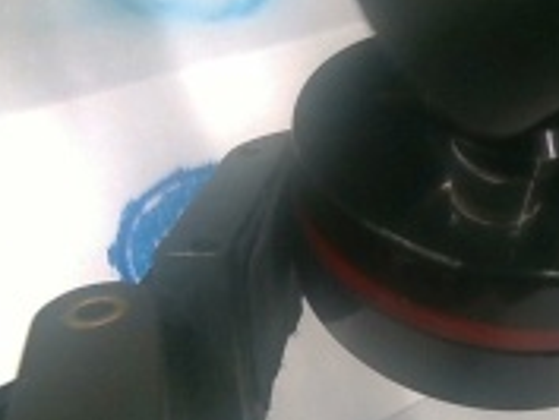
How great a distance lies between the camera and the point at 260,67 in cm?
19.2

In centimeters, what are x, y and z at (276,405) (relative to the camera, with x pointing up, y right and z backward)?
(-4.0, 0.0, -14.6)

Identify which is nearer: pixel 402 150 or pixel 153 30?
pixel 402 150

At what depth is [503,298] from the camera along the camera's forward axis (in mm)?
66

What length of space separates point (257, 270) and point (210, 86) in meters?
0.12

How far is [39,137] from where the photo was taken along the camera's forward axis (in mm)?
180

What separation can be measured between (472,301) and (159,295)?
3.1 cm

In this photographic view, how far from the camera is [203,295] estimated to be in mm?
71

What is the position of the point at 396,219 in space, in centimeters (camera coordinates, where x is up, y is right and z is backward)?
(-0.1, 1.2, -6.9)

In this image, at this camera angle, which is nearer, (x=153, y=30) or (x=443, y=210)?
(x=443, y=210)

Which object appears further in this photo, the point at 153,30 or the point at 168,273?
the point at 153,30

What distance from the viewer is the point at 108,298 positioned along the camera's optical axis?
7.3 centimetres

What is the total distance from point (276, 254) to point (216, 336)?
14 millimetres

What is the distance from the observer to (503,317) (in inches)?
2.67

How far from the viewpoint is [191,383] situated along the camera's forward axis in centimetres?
7.4

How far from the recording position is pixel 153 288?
7.2 cm

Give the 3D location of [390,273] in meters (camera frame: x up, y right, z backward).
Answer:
(-0.007, 0.012, -0.071)

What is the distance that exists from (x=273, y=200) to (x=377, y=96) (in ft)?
0.06

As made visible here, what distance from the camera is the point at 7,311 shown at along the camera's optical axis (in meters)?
0.16
